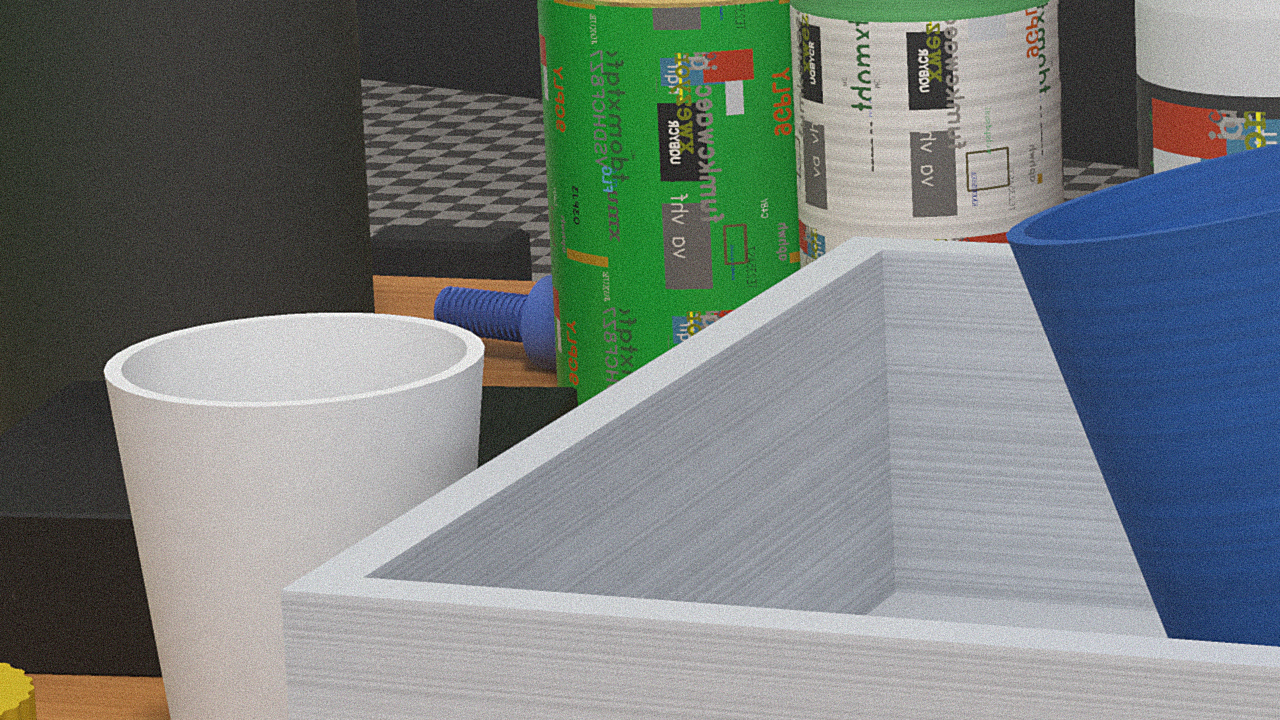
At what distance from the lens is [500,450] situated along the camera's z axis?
1146 mm

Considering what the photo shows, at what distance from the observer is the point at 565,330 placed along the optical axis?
1272mm

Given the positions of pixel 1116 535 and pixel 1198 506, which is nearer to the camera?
pixel 1198 506

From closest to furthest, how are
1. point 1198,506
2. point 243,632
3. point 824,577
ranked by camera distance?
1. point 1198,506
2. point 243,632
3. point 824,577

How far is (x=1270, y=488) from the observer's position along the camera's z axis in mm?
873

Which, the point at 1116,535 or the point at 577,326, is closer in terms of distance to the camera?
the point at 1116,535

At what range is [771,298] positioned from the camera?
3.572 feet

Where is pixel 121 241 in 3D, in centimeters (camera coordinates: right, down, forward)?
(-11.8, -2.7, 126.6)

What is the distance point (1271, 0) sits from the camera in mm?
1145

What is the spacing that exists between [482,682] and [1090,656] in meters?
0.104

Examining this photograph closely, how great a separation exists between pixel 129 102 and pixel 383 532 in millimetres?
339

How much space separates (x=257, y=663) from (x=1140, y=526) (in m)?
0.173

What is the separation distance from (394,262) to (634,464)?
2.182 meters

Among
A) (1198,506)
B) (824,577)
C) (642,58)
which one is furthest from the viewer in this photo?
(642,58)

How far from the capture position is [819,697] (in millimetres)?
873

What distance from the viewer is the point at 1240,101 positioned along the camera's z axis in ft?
3.773

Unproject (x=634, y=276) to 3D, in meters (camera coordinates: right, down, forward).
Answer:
(-0.001, -0.019, 1.250)

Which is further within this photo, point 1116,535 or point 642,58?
point 642,58

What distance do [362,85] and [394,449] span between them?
13.598 feet

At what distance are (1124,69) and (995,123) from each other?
3.415 meters

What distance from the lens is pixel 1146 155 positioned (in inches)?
46.26

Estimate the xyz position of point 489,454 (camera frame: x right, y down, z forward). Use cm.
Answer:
(-3.1, 1.9, 114.4)

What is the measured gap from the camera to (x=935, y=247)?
112.5cm
